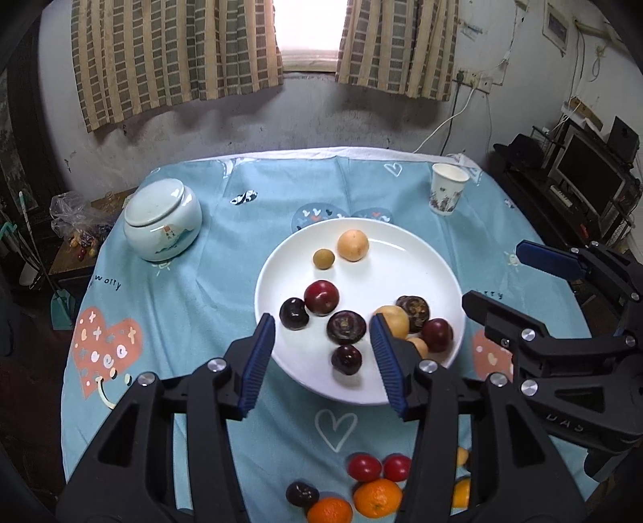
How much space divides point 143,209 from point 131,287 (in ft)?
0.380

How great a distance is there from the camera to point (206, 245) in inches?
13.84

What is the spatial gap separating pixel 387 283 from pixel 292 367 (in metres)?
0.169

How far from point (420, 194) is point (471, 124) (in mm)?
876

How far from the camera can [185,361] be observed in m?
0.237

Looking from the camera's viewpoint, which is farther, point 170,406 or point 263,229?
point 263,229

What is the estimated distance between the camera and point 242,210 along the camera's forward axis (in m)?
0.401

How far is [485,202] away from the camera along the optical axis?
1.499 ft

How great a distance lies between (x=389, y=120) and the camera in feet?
3.047

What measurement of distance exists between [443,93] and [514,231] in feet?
2.144

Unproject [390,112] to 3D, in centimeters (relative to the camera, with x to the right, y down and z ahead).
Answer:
(29.2, -60.8, 89.7)

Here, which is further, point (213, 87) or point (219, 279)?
point (213, 87)

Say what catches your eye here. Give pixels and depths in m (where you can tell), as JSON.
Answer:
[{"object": "dark cherry", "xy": [346, 359], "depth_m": 0.233}, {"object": "white plate", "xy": [437, 257], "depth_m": 0.319}, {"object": "tablecloth", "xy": [193, 297], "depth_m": 0.290}, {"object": "oranges", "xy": [377, 497]}]

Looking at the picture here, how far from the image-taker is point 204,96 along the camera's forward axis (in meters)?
0.606

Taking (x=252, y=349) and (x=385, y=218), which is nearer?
(x=252, y=349)

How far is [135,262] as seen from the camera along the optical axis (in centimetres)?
31.5

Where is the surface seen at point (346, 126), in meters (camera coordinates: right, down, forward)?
(0.104, -0.543, 0.941)

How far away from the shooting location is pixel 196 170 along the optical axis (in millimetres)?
484
